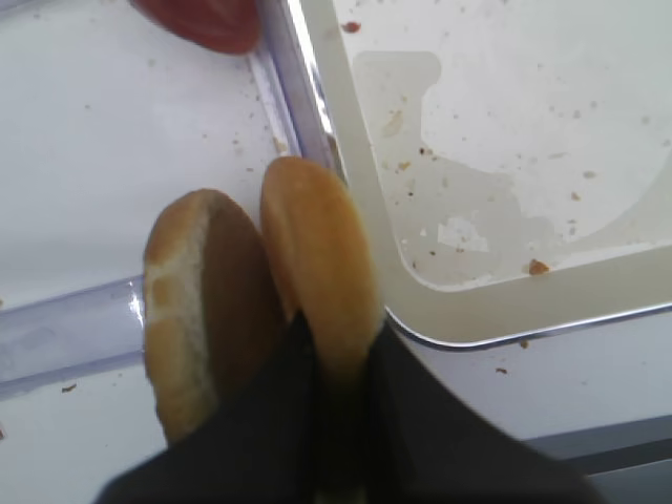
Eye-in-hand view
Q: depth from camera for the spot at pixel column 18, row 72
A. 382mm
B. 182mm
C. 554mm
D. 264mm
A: B.
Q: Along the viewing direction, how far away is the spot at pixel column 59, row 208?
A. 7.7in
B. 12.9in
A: A.
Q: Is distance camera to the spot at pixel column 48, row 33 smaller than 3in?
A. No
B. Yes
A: A.
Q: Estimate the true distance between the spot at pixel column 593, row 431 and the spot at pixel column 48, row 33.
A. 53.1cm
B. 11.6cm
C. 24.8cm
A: C.
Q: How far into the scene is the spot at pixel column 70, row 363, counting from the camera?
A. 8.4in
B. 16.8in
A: A.
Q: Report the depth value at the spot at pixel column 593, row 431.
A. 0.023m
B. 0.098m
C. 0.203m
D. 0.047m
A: C.
